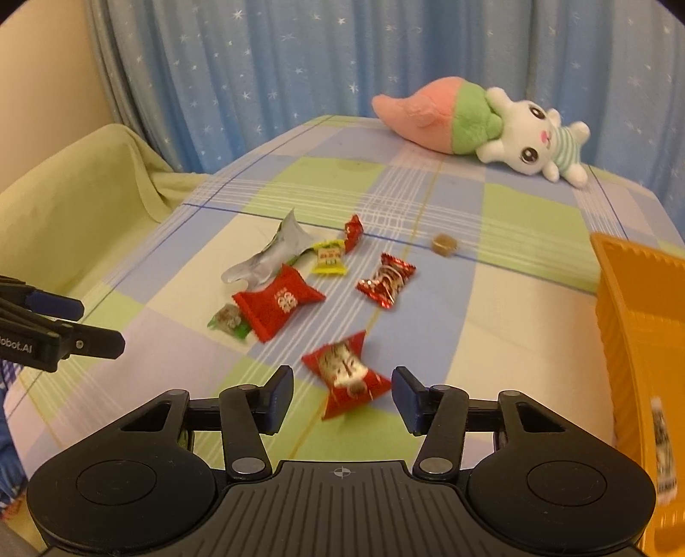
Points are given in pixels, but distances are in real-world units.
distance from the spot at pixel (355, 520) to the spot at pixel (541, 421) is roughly 5.8 centimeters
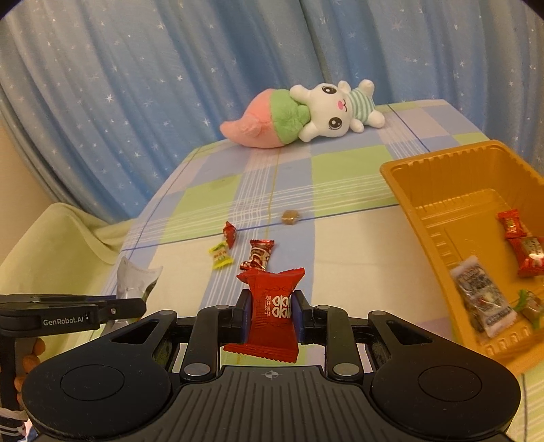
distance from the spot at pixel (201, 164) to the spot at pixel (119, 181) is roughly 64.0 centimeters
